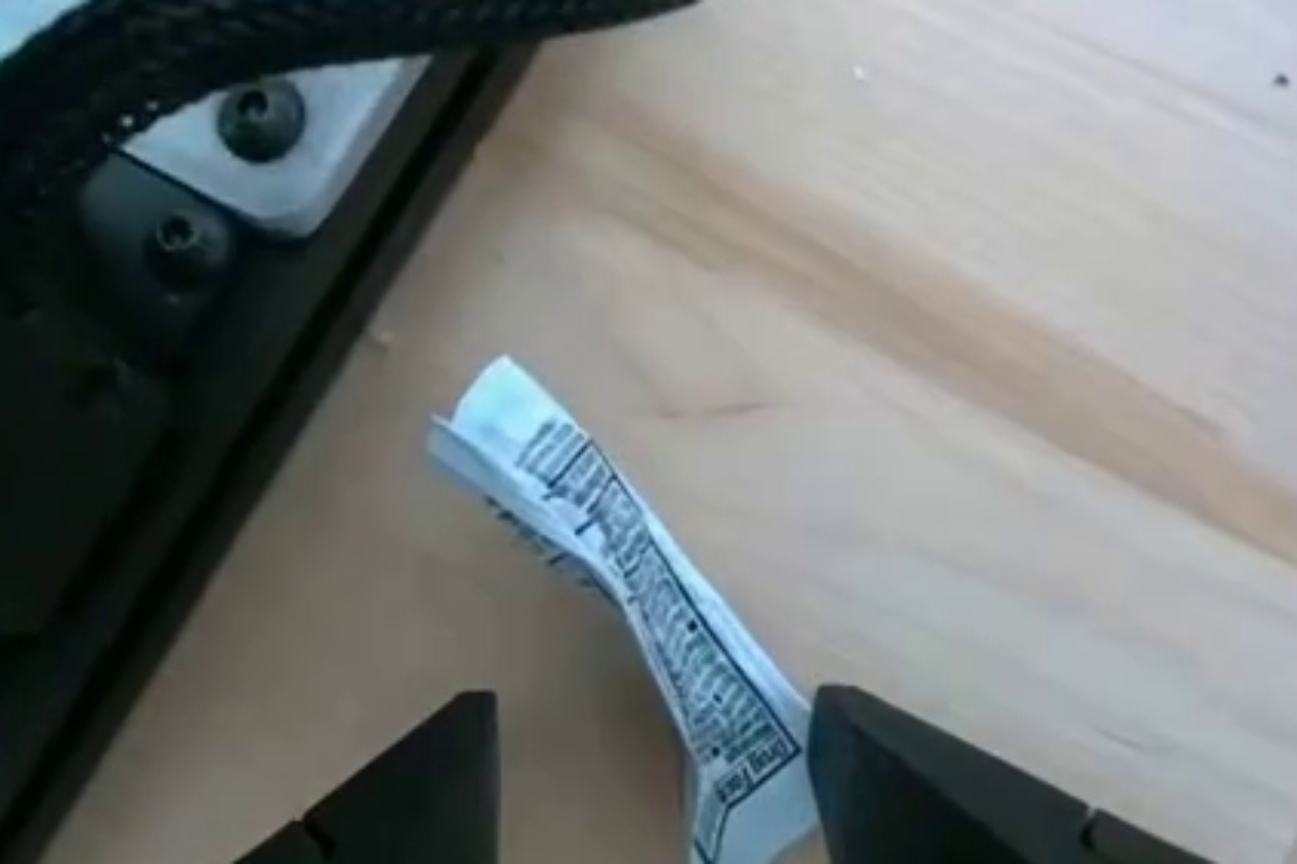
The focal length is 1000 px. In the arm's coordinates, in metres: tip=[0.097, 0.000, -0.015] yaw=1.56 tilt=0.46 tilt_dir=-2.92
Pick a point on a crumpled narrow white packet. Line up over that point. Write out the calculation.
Crumpled narrow white packet: pixel (702, 668)
Spot straight below the gripper: (650, 721)
Offset right in the picture ≈ 0.006 m
Offset up in the picture ≈ 0.005 m
Picture right, in the arm's axes = (cos(yaw), sin(yaw)) = (cos(1.56), sin(1.56)) = (0.011, 1.000)
Picture up, in the arm's axes = (-sin(yaw), cos(yaw)) = (-1.000, 0.011)
Move = offset right × picture right + offset up × picture up = 0.006 × (0.011, 1.000) + 0.005 × (-1.000, 0.011) = (-0.005, 0.006) m
New position = tip + move = (0.097, 0.000) + (-0.005, 0.006) = (0.092, 0.006) m
Length of the move = √((-0.005)² + 0.006²) = 0.008 m
Lined up already (within 0.02 m)? 0.008 < 0.02, so yes
